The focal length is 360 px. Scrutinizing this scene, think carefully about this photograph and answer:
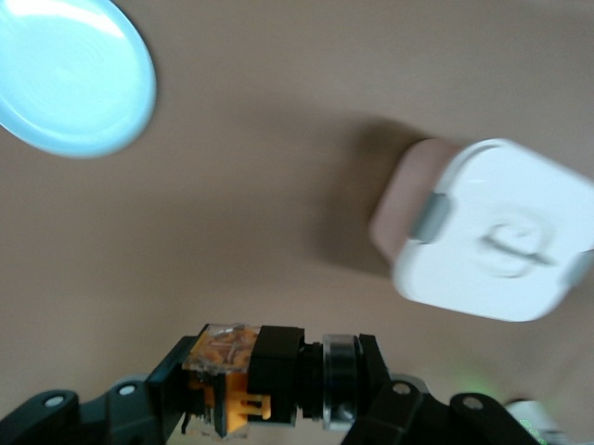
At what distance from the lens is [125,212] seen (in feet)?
1.615

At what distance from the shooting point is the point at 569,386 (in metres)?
1.044

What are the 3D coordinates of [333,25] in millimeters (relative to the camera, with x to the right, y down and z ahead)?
(44, -263, 467)

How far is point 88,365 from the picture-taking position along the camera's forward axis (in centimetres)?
57.5

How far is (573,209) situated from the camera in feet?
1.690

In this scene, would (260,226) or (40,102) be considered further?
(260,226)

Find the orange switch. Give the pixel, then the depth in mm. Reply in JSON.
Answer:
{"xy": [232, 394], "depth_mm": 121}

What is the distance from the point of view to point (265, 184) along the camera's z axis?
0.532 metres

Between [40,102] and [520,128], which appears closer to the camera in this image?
[40,102]

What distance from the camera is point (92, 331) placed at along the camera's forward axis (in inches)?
21.72

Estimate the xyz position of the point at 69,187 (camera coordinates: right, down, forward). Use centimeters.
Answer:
(-29.7, -5.0, 45.9)

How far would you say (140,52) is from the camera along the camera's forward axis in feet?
1.346

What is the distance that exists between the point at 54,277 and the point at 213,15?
0.412m

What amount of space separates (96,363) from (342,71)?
1.936ft

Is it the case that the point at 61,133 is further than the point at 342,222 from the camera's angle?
No

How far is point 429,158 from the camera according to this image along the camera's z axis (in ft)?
1.634

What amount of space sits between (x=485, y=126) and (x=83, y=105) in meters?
0.592

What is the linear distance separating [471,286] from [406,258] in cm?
13.0
